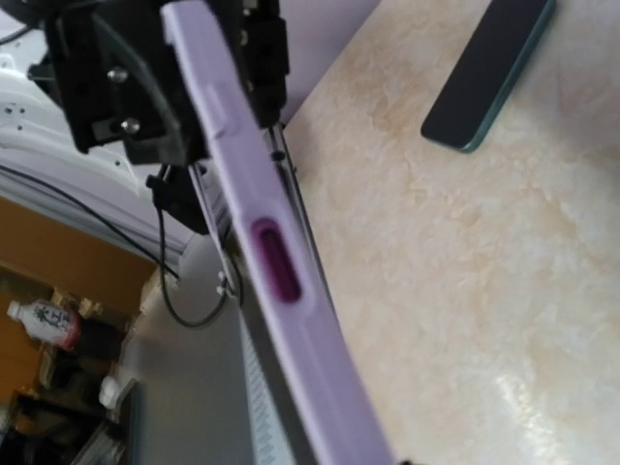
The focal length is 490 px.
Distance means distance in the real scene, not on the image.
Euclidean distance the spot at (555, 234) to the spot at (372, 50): 37 centimetres
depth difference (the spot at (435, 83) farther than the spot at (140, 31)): 27 centimetres
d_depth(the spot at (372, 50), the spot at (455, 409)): 28 centimetres
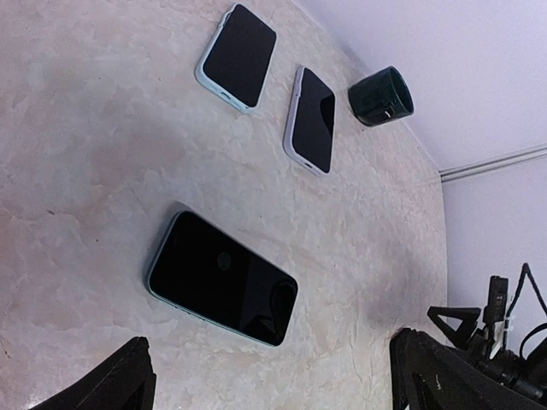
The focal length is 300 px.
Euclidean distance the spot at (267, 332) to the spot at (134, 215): 15 centimetres
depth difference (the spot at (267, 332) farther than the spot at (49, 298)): 11 centimetres
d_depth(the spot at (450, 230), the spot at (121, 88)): 62 centimetres
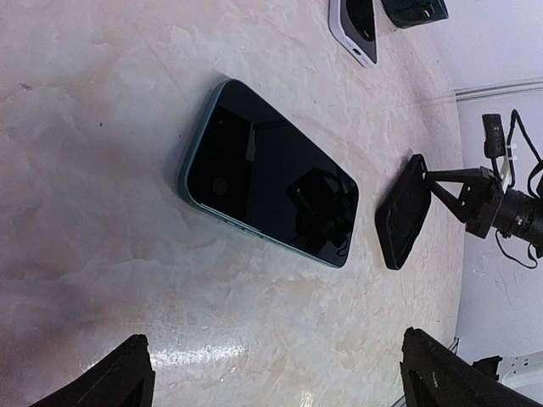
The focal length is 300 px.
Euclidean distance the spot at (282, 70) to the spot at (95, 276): 17 centimetres
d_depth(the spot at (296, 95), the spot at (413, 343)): 11 centimetres
